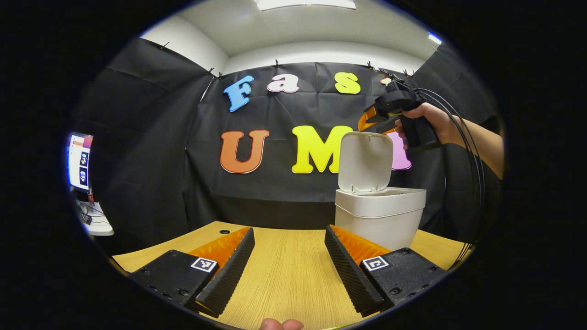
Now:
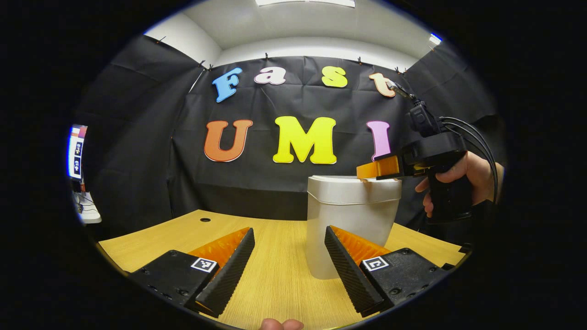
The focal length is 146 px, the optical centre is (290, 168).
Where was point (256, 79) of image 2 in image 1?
[269, 87]
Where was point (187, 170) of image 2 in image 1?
[203, 181]
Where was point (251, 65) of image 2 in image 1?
[263, 73]
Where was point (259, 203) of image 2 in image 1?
[279, 214]
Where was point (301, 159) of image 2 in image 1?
[321, 169]
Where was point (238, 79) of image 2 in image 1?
[250, 88]
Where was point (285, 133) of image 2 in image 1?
[302, 143]
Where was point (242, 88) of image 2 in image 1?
[255, 97]
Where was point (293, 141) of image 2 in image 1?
[312, 151]
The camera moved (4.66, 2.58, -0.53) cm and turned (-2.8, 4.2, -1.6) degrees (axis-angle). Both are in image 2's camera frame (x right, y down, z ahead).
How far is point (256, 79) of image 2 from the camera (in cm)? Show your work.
Match in image 1: (269, 87)
Lens distortion: too large to triangulate
Depth ≈ 80.3 cm
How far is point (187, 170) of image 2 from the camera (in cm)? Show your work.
Match in image 1: (203, 181)
Lens distortion: too large to triangulate
Depth ≈ 70.8 cm
